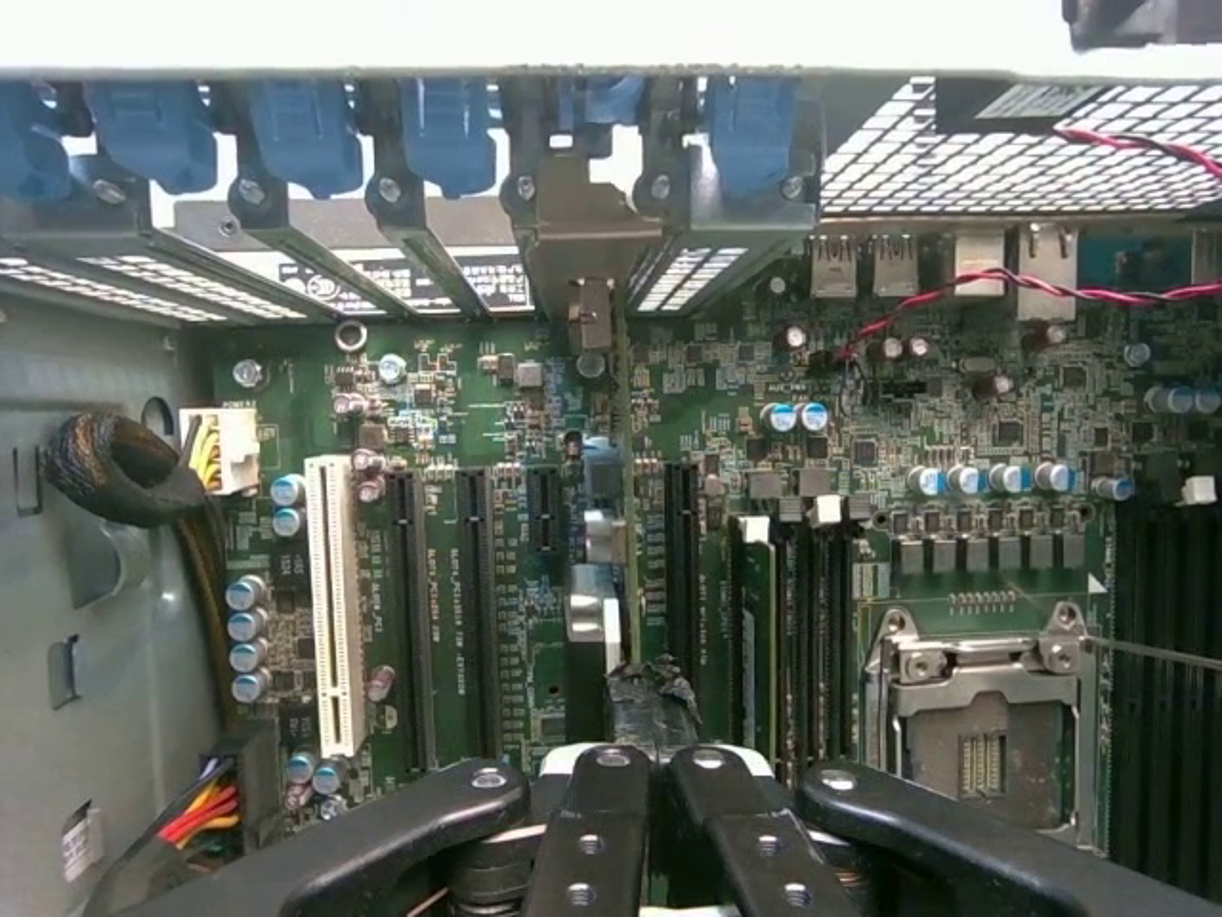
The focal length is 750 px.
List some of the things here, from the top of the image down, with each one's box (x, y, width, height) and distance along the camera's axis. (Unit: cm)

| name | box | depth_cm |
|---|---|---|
| blue plastic latch | [705, 76, 91, 123] | 10.2 |
| blue plastic latch | [558, 76, 87, 56] | 10.6 |
| blue plastic latch | [397, 78, 99, 121] | 10.3 |
| blue plastic latch | [246, 80, 117, 119] | 9.9 |
| blue plastic latch | [84, 82, 134, 113] | 9.9 |
| green motherboard | [212, 254, 1010, 594] | 22.5 |
| black braided cable | [44, 413, 193, 313] | 15.9 |
| white expansion slot | [306, 455, 61, 302] | 21.1 |
| black expansion slot | [664, 462, 37, 230] | 22.6 |
| black expansion slot | [525, 466, 42, 90] | 22.3 |
| black expansion slot | [454, 468, 48, 290] | 22.3 |
| black expansion slot | [388, 472, 49, 300] | 22.0 |
| silver capacitor | [225, 575, 42, 36] | 21.6 |
| silver capacitor | [225, 606, 44, 36] | 21.6 |
| silver capacitor | [229, 638, 40, 36] | 21.6 |
| silver capacitor | [365, 665, 30, 38] | 22.3 |
| silver capacitor | [231, 669, 40, 34] | 21.7 |
| silver capacitor | [284, 749, 35, 36] | 22.0 |
| silver capacitor | [311, 758, 37, 39] | 22.1 |

